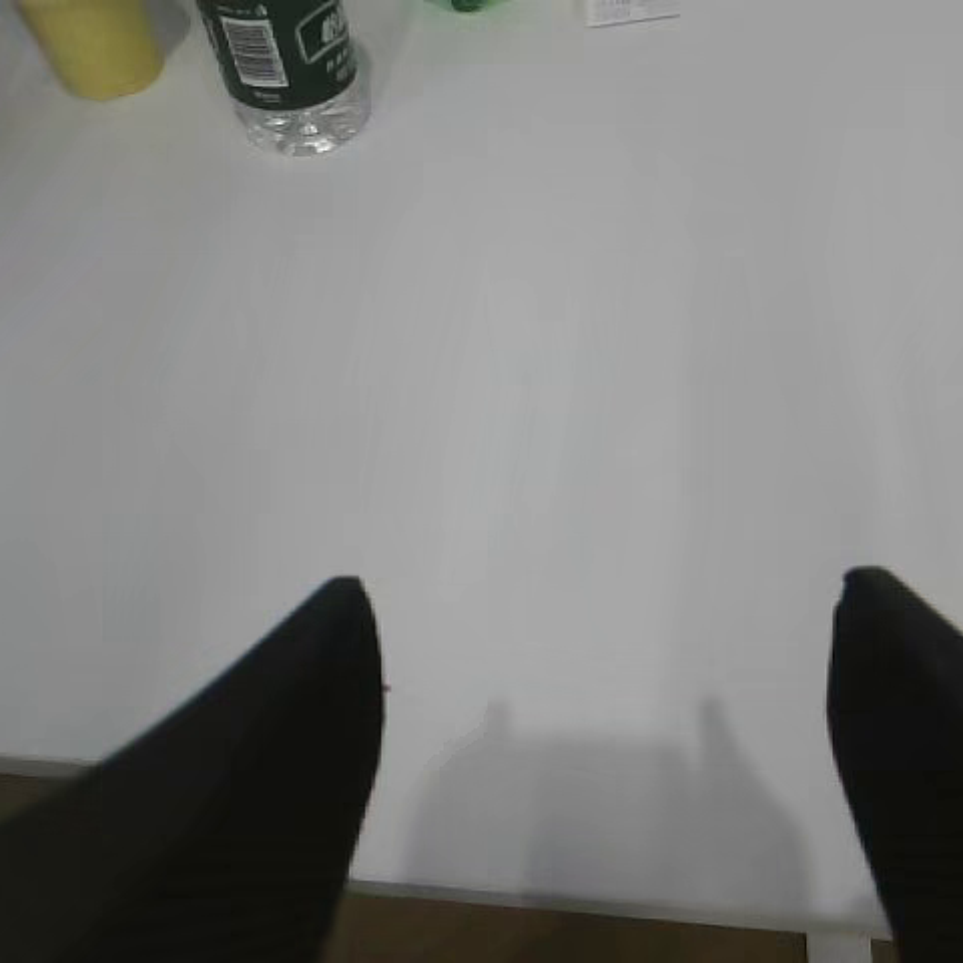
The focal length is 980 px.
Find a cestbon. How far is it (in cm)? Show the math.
Position in the image: (291, 69)
Edge pixels: (224, 88), (356, 45)
Apparent span = √((356 - 224)² + (88 - 45)²) = 139 px
Actual span ≈ 5.4 cm
Depth = focal length · actual span / apparent span = 980 · 5.4 / 139 = 38.1 cm
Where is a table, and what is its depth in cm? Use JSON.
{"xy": [636, 364], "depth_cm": 34.7}
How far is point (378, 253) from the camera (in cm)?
38.3
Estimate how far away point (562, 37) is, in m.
0.453
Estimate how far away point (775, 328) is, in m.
0.353
